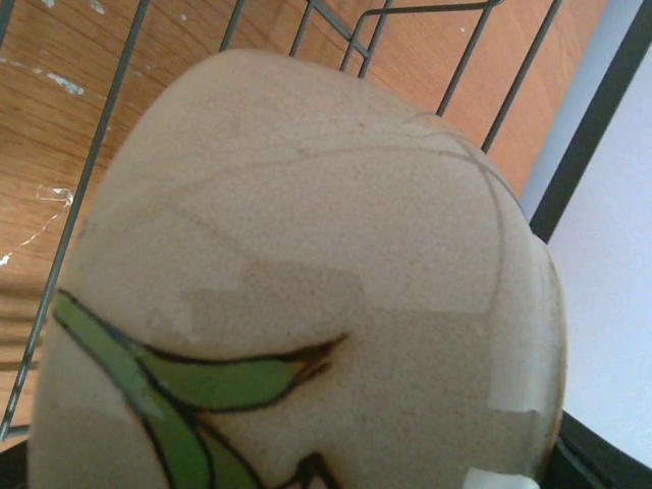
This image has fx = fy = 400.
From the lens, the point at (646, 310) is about forty-two centimetres away.
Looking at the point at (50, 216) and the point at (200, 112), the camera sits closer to the point at (200, 112).
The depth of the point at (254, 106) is seven centimetres.
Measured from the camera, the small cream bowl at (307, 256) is six centimetres away.
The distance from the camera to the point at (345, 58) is twenty centimetres.
